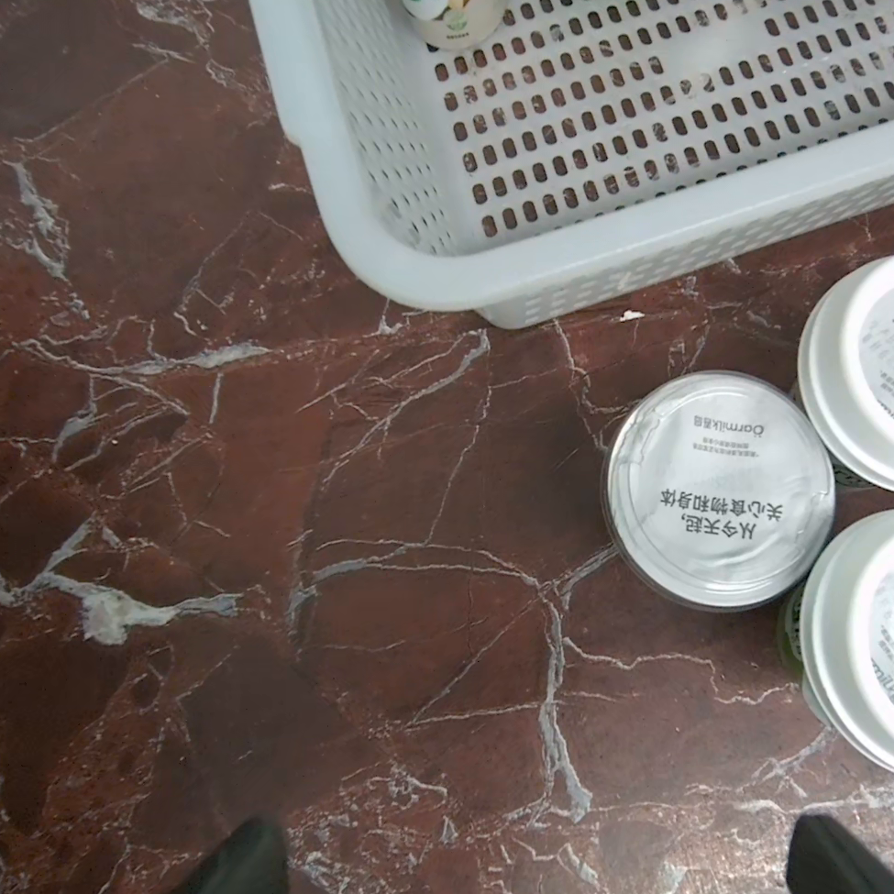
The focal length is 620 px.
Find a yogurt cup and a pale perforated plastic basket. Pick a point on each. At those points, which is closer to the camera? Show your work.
Yogurt cup: pixel (716, 467), depth ~ 20.1 cm
Pale perforated plastic basket: pixel (667, 123), depth ~ 28.0 cm
Comparison: 20.1 < 28.0
Answer: yogurt cup
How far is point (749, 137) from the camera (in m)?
0.283
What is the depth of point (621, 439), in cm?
20.3
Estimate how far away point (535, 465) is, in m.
0.260
